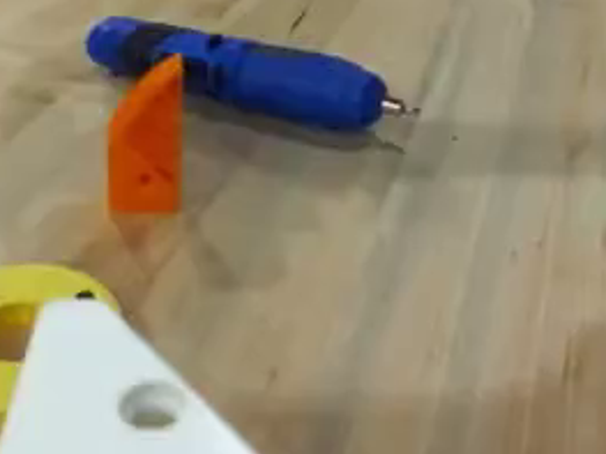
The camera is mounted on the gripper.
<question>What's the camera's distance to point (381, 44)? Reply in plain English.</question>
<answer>From the viewpoint of this photo, point (381, 44) is 26.3 inches away.</answer>
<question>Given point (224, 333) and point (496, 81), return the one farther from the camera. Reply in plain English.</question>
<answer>Of point (224, 333) and point (496, 81), the one sitting further away is point (496, 81).</answer>
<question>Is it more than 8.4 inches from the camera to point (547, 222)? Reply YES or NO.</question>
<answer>YES</answer>
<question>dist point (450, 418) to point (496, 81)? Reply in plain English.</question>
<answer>The 3D distance between point (450, 418) and point (496, 81) comes to 13.3 inches.</answer>
